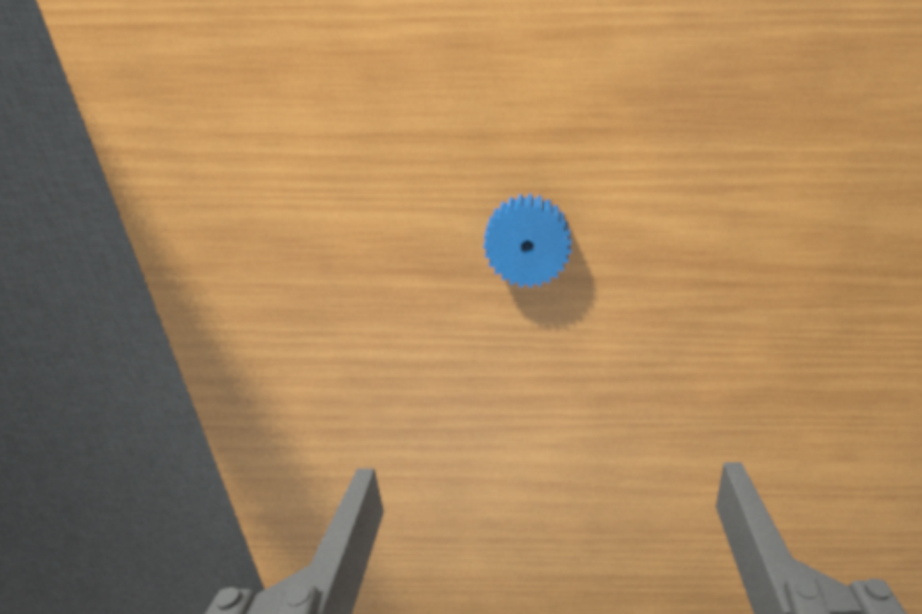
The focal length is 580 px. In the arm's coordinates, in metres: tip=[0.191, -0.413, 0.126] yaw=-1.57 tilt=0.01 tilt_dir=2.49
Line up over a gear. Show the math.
Gear: pixel (534, 228)
Spot straight below the gripper: (546, 241)
Error right in the image ≈ -0.007 m
Error up in the image ≈ 0.008 m
Image right, in the arm's axes = (cos(yaw), sin(yaw)) = (cos(-1.57), sin(-1.57)) = (0.001, -1.000)
Image up, in the arm's axes = (-sin(yaw), cos(yaw)) = (1.000, 0.001)
Move = error right × image right + error up × image up = -0.007 × (0.001, -1.000) + 0.008 × (1.000, 0.001) = (0.008, 0.007) m
Goal = tip + move = (0.191, -0.413) + (0.008, 0.007) = (0.199, -0.406) m
Length of the move = √(0.008² + 0.007²) = 0.011 m
Lined up to begin with (within 0.02 m)? 0.011 < 0.02, so yes
